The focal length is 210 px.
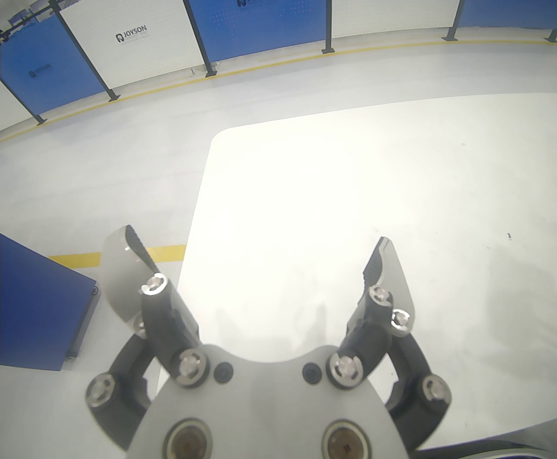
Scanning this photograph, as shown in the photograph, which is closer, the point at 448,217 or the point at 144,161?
the point at 448,217

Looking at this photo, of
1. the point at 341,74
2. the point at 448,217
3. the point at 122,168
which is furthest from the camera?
the point at 341,74

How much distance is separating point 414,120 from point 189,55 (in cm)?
316.3

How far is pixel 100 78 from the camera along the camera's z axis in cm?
264.3

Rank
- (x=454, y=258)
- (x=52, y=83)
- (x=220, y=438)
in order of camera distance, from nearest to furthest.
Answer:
(x=220, y=438) < (x=454, y=258) < (x=52, y=83)

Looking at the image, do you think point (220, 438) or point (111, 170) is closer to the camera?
point (220, 438)

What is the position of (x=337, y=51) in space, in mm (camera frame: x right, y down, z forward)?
(817, -2159, 2404)

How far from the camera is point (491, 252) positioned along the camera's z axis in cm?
25.9

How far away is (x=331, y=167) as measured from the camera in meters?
0.39

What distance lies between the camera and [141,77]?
2.70 meters

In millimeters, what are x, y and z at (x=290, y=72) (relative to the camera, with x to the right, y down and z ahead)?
(221, -1764, 2275)

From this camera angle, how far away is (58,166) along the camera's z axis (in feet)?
6.53

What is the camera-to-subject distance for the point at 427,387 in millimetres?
67

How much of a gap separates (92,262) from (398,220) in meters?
1.58

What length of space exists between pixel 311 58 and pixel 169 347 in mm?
3175

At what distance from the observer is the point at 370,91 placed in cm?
176.9

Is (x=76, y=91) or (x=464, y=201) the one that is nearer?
(x=464, y=201)

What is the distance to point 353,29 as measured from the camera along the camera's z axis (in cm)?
224.1

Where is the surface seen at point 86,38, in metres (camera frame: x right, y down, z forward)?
(-2.229, -2.317, 2.226)

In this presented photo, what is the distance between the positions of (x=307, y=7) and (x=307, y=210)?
297.4 cm

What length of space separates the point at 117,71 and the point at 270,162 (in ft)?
11.75

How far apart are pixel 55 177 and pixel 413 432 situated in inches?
112.24

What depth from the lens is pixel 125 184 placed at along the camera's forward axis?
159.9 cm
